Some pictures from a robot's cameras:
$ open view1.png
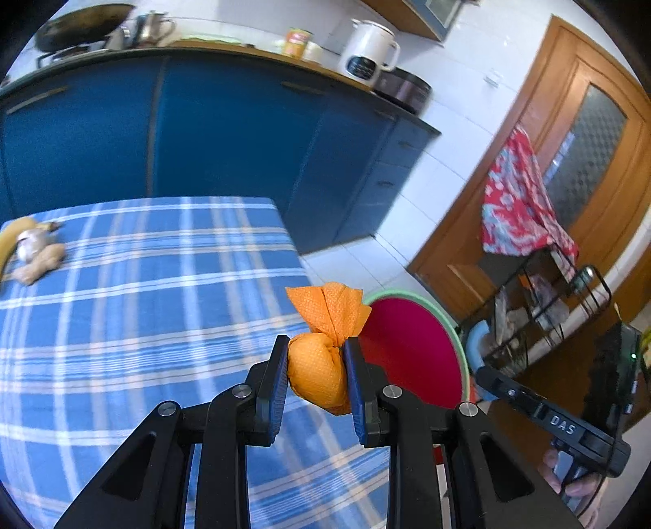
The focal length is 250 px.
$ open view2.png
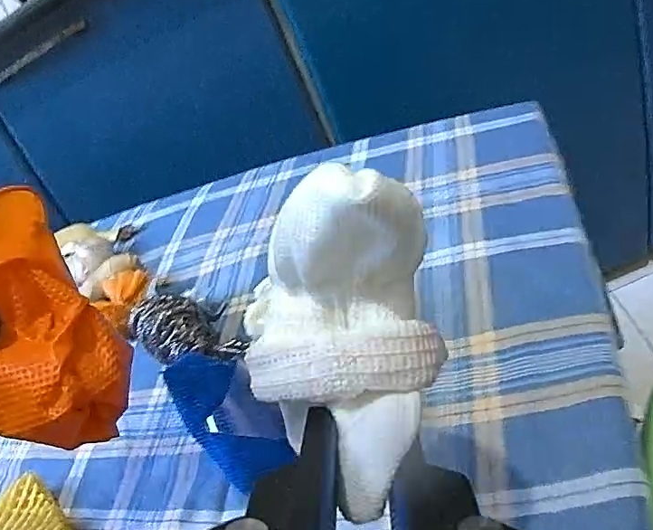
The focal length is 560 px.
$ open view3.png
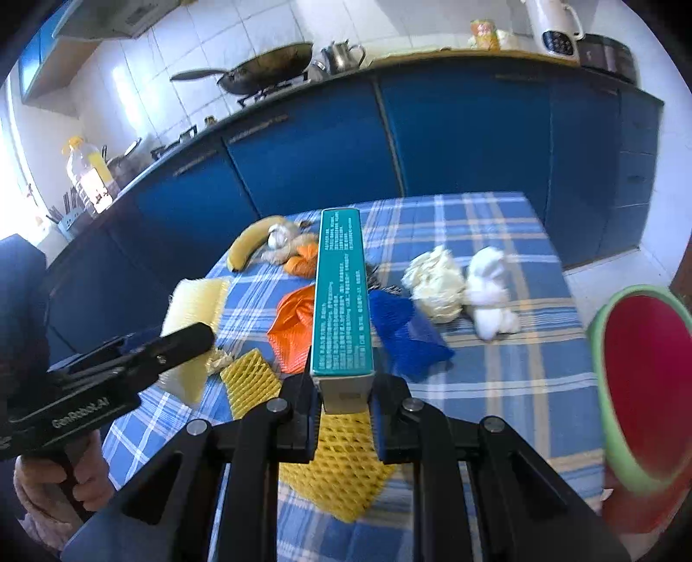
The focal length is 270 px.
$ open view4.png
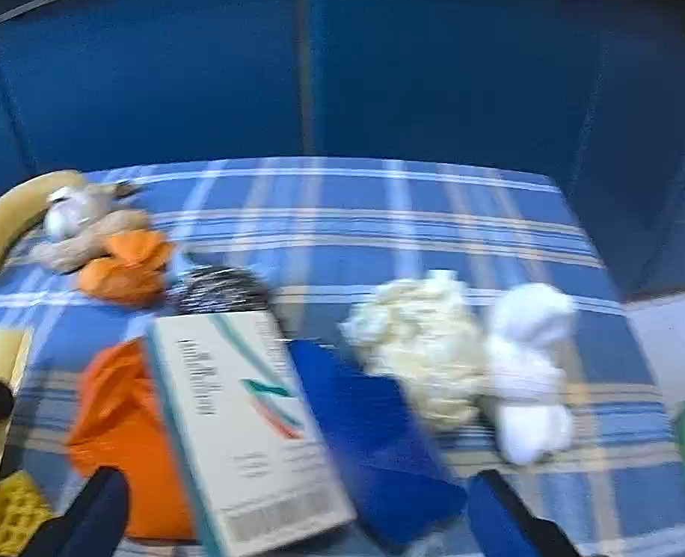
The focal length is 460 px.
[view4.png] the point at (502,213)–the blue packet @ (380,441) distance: 245 mm
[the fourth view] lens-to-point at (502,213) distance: 338 mm
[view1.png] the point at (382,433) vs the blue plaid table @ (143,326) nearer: The point at (382,433)
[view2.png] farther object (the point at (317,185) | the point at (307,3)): The point at (307,3)
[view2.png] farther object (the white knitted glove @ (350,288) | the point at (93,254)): The point at (93,254)
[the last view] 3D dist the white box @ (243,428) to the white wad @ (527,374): 117 mm
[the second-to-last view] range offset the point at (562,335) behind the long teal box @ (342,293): 80 mm
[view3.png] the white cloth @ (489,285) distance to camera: 199 mm
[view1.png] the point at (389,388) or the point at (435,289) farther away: The point at (435,289)
